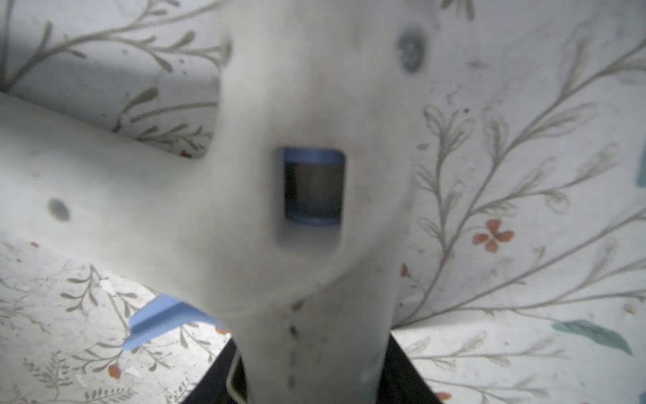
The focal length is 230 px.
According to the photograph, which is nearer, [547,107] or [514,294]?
[547,107]

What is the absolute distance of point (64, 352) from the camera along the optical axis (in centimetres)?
12.1

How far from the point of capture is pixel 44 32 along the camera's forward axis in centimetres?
6.8

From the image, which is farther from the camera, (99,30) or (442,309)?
(442,309)

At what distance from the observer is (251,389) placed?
0.06 meters

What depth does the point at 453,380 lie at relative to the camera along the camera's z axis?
4.06 inches

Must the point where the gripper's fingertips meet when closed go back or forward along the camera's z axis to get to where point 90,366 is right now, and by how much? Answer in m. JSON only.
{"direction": "forward", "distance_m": 0.028}

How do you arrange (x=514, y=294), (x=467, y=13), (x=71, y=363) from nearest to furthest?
(x=467, y=13)
(x=514, y=294)
(x=71, y=363)

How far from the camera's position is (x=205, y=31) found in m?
0.07

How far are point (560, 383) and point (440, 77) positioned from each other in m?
0.13

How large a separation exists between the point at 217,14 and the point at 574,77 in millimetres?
99

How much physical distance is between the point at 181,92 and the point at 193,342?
0.343 ft

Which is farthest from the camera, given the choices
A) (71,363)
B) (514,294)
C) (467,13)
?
(71,363)

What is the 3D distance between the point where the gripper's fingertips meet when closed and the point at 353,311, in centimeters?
4.6

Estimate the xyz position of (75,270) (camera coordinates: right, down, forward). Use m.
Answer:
(-0.106, 0.030, 0.100)

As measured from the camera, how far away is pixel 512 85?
6.3 cm

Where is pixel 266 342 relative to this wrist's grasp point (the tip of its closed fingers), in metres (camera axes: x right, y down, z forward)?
(-0.013, -0.017, -0.038)

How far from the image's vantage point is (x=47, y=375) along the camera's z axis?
12.9 centimetres

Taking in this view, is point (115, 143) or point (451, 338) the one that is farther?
point (451, 338)

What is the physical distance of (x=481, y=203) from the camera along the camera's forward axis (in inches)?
2.94

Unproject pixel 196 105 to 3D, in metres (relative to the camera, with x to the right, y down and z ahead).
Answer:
(-0.037, -0.027, 0.072)

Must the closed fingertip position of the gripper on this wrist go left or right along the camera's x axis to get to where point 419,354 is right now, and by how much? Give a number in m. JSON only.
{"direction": "right", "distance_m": 0.046}

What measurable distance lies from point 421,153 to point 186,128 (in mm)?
76

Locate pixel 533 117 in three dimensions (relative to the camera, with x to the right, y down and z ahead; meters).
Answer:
(0.063, -0.022, 0.065)

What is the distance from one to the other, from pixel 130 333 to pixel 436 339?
0.454 feet

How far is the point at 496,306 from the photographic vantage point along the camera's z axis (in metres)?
0.09

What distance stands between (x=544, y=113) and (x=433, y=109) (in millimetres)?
31
